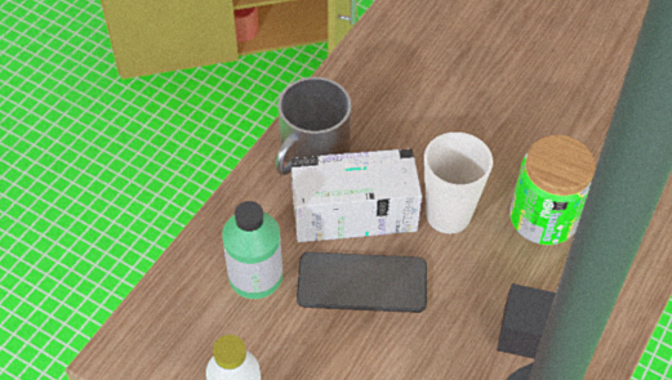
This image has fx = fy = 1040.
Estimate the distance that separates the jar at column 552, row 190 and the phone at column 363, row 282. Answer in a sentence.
The segment joining the jar at column 552, row 190 and the phone at column 363, row 282 has a length of 0.235 meters.

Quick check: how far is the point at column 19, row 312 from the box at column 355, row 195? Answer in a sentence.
The distance separating the point at column 19, row 312 and the box at column 355, row 195 is roughly 1.114 meters.

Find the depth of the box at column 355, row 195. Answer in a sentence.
From the lens, the box at column 355, row 195 is about 1.154 meters away.

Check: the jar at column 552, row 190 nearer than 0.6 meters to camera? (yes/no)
No.

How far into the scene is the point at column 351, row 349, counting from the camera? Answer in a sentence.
The point at column 351, row 349 lies at roughly 1.126 meters from the camera.

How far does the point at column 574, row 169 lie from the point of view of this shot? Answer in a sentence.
The camera's distance to the point at column 574, row 169 comes out to 1.127 meters.

